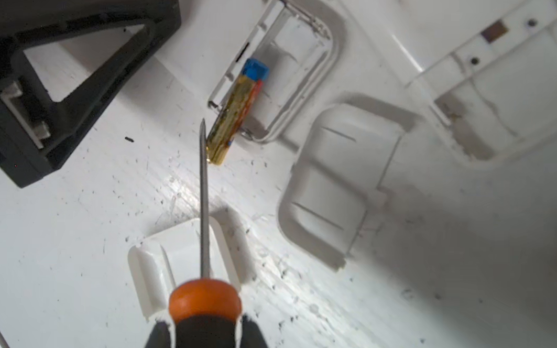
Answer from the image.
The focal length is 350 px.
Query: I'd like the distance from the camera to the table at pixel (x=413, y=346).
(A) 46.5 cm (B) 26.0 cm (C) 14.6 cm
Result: (C)
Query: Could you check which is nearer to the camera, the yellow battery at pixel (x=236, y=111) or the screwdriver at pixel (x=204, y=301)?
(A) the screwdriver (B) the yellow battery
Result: (A)
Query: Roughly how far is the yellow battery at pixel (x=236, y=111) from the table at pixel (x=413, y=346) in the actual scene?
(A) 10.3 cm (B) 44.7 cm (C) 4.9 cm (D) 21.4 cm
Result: (A)
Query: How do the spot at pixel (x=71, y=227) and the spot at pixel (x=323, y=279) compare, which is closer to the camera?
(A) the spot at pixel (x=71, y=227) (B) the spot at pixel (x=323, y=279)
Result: (B)
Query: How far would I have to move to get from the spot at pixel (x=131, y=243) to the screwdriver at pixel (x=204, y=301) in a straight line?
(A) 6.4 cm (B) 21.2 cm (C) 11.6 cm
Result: (C)
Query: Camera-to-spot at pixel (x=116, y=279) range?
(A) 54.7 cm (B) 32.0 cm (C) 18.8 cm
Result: (C)
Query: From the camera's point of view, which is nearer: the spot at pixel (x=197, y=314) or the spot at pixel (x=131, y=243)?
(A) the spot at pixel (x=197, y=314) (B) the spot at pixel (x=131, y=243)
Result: (A)
